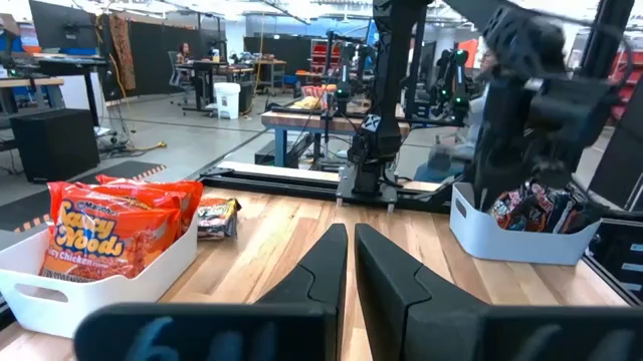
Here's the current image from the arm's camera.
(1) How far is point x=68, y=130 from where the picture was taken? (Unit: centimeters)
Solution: 291.6 cm
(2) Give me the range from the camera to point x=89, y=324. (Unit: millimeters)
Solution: 35 mm
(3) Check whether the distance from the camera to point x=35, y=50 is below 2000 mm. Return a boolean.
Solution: False
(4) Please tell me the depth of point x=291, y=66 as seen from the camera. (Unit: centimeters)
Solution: 553.3 cm
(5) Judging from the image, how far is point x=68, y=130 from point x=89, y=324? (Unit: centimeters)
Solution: 370.7 cm
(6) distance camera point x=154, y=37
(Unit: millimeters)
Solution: 5451 mm
